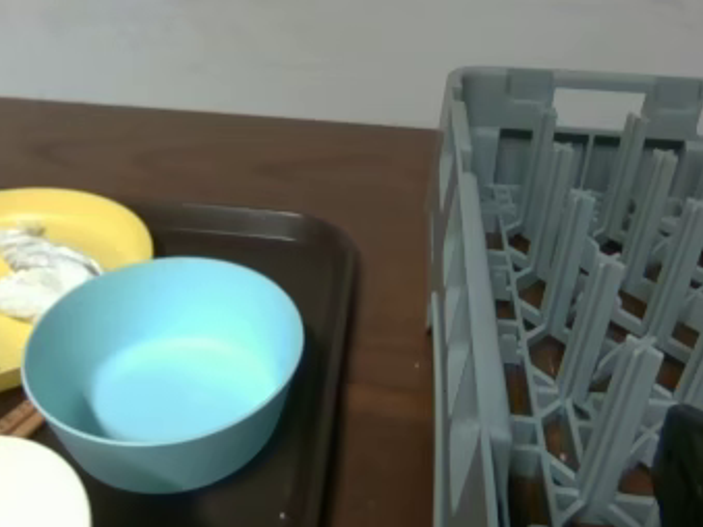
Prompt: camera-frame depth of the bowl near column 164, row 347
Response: 339 millimetres

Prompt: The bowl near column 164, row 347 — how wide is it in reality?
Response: 116 millimetres

